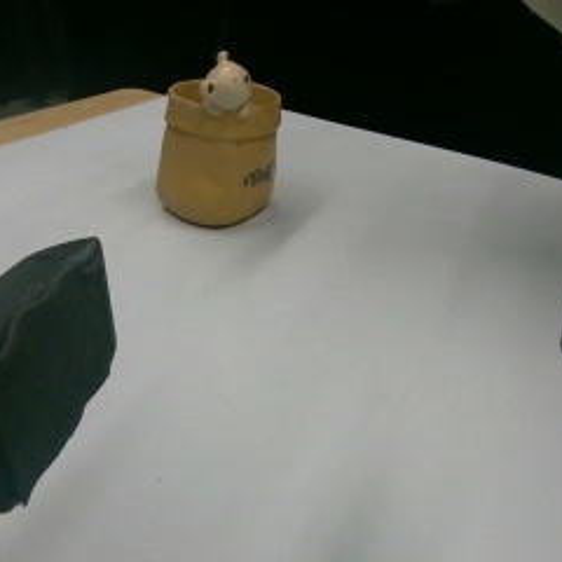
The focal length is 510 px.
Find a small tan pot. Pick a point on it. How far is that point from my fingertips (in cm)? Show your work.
Where the fingertips would meet: pixel (347, 290), depth ≈ 11.2 cm
Small tan pot: pixel (216, 146), depth ≈ 31.1 cm
Forward = object depth - fingertip depth = 31.1 - 11.2 = 19.9 cm
Right of the fingertips ≈ -6.2 cm
Down from the fingertips ≈ -8.5 cm
Total distance = √(forward² + right² + down²) = √(19.9² + (-6.2)² + (-8.5)²) = 22.5 cm
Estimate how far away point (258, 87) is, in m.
0.354
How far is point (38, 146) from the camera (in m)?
0.425
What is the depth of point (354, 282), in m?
0.309
